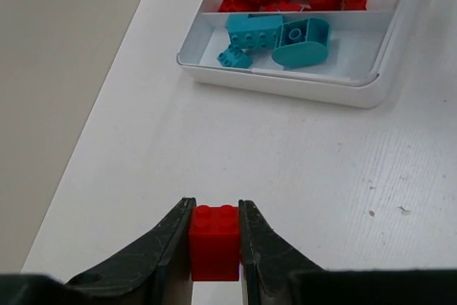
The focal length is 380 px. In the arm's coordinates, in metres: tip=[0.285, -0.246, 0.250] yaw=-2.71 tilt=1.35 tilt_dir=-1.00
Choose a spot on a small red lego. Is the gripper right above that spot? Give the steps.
Small red lego: at (214, 225)
Where the gripper would land: (365, 277)
Gap right in the image ≈ 0.013 m (measured parallel to the ground, though from here the point appears left of the landing spot)
Gap up in the image ≈ -0.015 m (measured parallel to the ground, though from here the point appears above the landing spot)
Image right, in the arm's axes = (cos(yaw), sin(yaw)) = (cos(-2.71), sin(-2.71)) = (-0.908, -0.418)
Image up, in the arm's axes = (-sin(yaw), cos(yaw)) = (0.418, -0.908)
Move = gap right * image right + gap up * image up = 0.013 * (-0.908, -0.418) + (-0.015) * (0.418, -0.908) = (-0.018, 0.008) m
New position = tip + move = (0.285, -0.246) + (-0.018, 0.008) = (0.267, -0.238) m
Distance to move = sqrt((-0.018)^2 + 0.008^2) = 0.01970 m
Lined up (within 0.02 m)? 0.01970 < 0.02, so yes
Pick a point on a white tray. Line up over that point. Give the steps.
White tray: at (369, 38)
Where the gripper would land: (365, 277)
Gap right in the image ≈ 0.043 m
Gap up in the image ≈ 0.238 m
Image right, in the arm's axes = (cos(yaw), sin(yaw)) = (cos(-2.71), sin(-2.71)) = (-0.908, -0.418)
Image up, in the arm's axes = (-sin(yaw), cos(yaw)) = (0.418, -0.908)
Move = gap right * image right + gap up * image up = 0.043 * (-0.908, -0.418) + 0.238 * (0.418, -0.908) = (0.060, -0.234) m
New position = tip + move = (0.285, -0.246) + (0.060, -0.234) = (0.345, -0.480) m
Distance to move = sqrt(0.060^2 + (-0.234)^2) = 0.242 m
Already lined up (within 0.02 m)? 0.242 >= 0.02, so no
